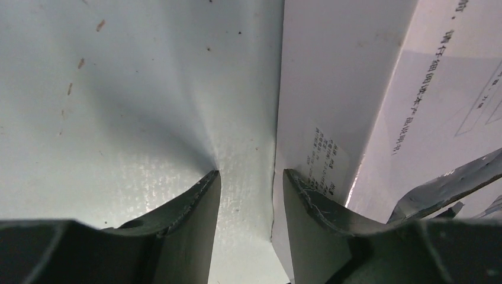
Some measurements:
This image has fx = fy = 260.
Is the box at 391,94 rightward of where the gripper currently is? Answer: Yes
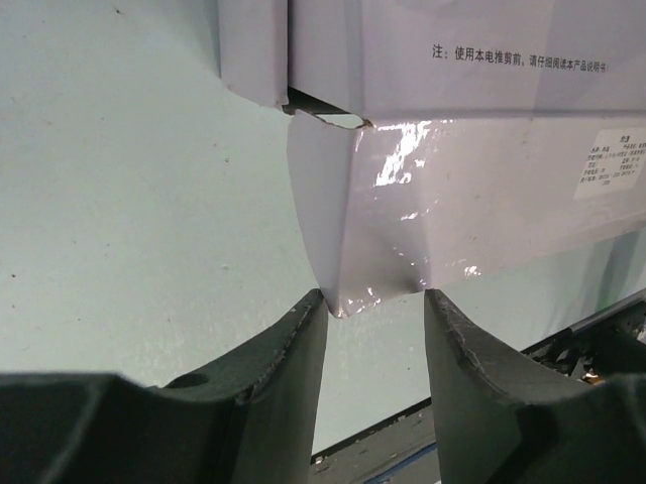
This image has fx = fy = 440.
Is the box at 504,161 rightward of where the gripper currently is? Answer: Yes
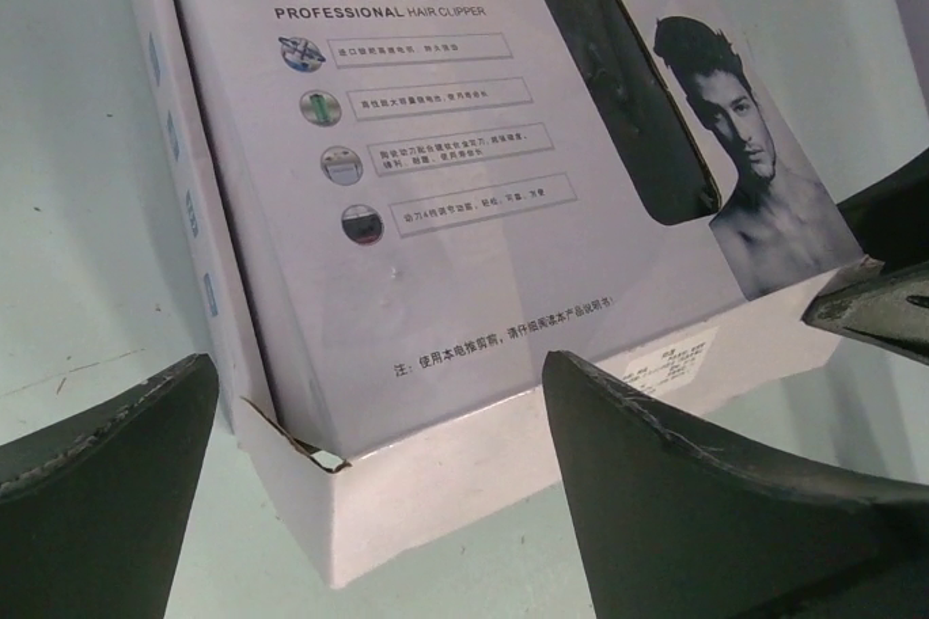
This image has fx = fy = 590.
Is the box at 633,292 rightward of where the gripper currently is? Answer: Yes
